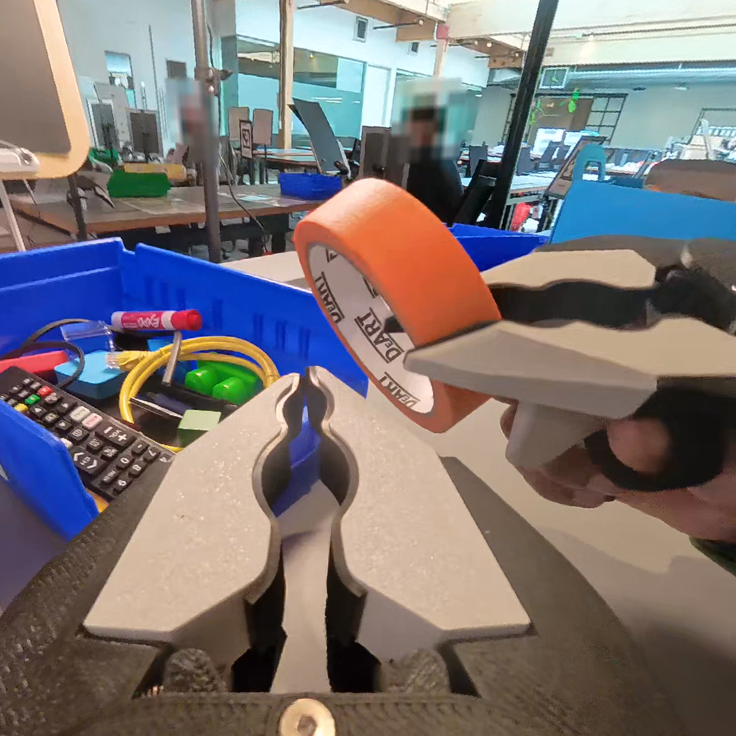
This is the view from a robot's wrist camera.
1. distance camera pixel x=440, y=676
~0.055 metres.
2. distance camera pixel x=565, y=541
~0.282 metres.
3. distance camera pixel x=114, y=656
~0.052 metres.
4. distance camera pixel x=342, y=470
~0.098 metres.
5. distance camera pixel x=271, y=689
~0.173 metres.
